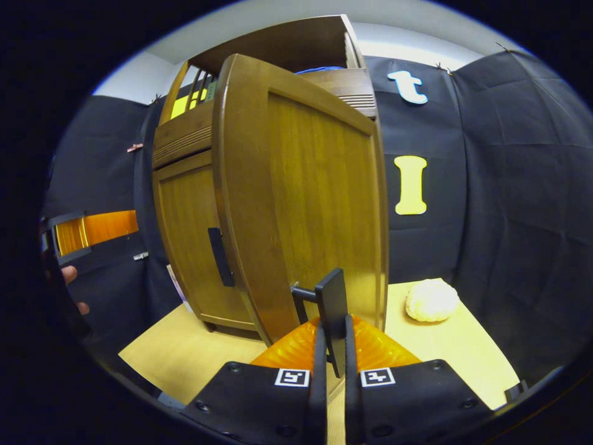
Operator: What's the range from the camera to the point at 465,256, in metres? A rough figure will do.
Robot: 0.83 metres.
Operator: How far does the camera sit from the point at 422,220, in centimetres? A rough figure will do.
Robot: 89 centimetres.
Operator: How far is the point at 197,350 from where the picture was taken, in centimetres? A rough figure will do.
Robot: 49 centimetres.
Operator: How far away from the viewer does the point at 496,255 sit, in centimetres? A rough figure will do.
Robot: 58 centimetres.
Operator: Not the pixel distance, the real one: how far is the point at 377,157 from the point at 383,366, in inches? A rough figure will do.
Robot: 13 inches.
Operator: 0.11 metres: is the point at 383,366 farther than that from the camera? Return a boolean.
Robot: False
